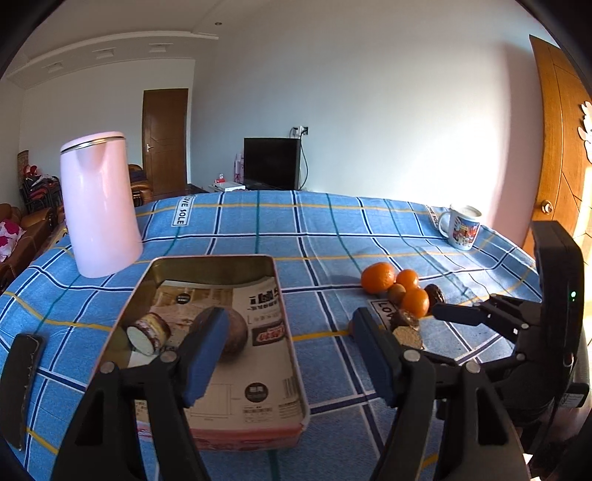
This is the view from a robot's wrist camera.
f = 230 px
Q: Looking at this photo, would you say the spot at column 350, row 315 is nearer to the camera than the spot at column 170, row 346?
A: nope
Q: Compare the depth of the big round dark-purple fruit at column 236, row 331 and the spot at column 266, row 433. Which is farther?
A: It's the big round dark-purple fruit at column 236, row 331.
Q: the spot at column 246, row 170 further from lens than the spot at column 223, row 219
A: yep
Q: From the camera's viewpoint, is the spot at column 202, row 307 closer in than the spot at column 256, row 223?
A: yep
